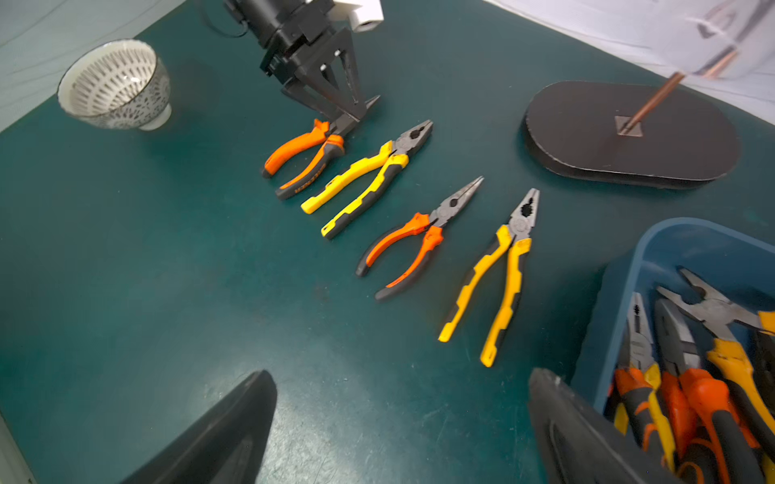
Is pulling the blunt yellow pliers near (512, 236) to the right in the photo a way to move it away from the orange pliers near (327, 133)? yes
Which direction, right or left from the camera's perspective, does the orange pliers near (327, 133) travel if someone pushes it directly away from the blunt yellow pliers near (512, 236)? left
